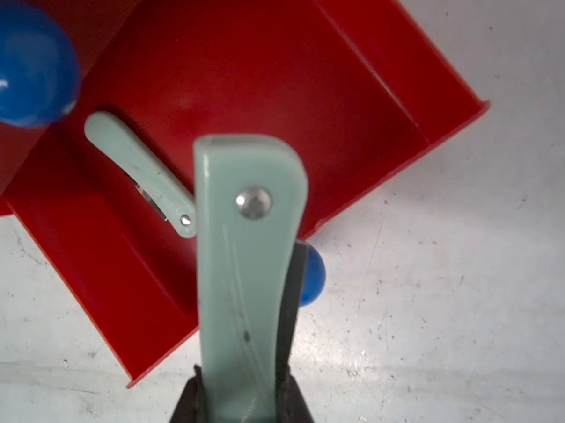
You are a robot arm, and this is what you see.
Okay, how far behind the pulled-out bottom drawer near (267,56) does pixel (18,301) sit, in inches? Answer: 2.3
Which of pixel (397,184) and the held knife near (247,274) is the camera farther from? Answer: pixel (397,184)
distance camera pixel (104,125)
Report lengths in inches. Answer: 7.1
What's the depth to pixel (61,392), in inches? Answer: 9.3
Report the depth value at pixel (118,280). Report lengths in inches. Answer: 7.0
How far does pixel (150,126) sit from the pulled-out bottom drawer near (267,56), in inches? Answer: 3.2
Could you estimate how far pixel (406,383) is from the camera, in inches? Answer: 7.4
